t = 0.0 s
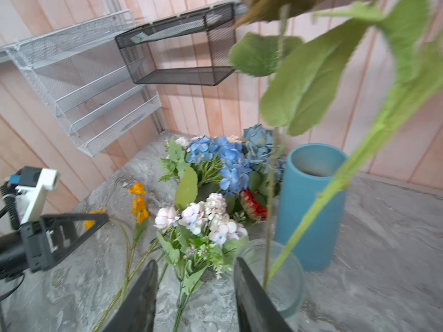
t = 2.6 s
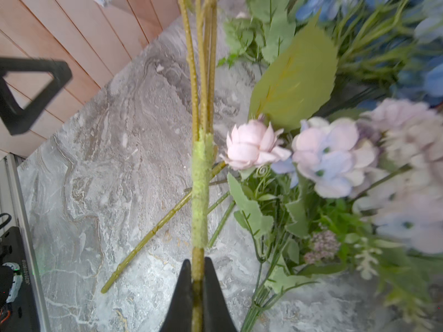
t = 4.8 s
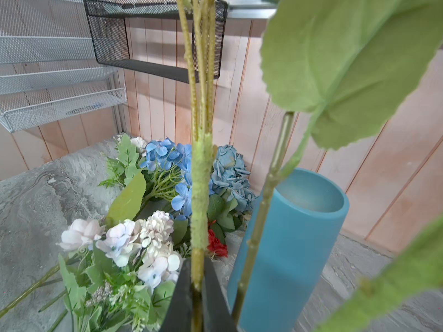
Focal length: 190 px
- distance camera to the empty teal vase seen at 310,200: 22.5 cm
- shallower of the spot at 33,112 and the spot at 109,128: the spot at 33,112
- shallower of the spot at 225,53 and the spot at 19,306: the spot at 19,306
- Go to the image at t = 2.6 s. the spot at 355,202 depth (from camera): 15.5 cm
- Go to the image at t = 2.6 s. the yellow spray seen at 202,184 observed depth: 7.8 cm
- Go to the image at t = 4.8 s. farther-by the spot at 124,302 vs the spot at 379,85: 12.5 cm
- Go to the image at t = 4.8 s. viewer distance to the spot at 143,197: 32.3 cm
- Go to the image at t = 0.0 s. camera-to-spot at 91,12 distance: 54.5 cm
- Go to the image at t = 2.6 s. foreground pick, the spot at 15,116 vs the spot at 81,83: the spot at 15,116
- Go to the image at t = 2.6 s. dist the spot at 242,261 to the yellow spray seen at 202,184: 18.8 cm
